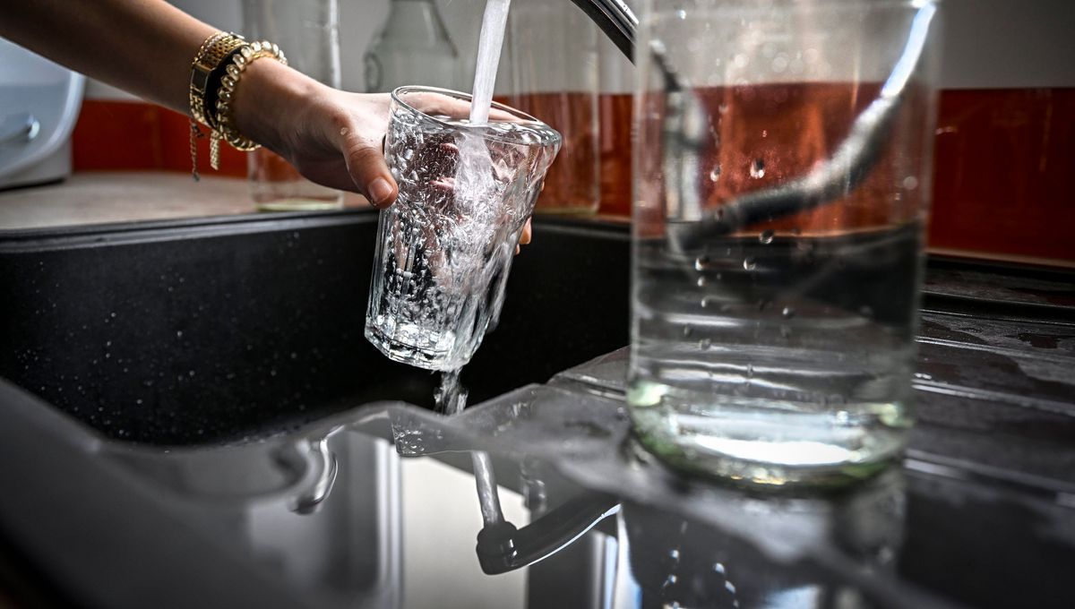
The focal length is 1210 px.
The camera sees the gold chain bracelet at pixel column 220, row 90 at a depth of 62.9 cm.
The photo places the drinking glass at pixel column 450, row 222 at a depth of 48.2 cm.
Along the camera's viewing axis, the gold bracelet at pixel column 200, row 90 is 63.3 cm out.
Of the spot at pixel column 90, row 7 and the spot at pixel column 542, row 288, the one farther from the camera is the spot at pixel column 542, row 288.
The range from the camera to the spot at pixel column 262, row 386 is 72.0 cm.
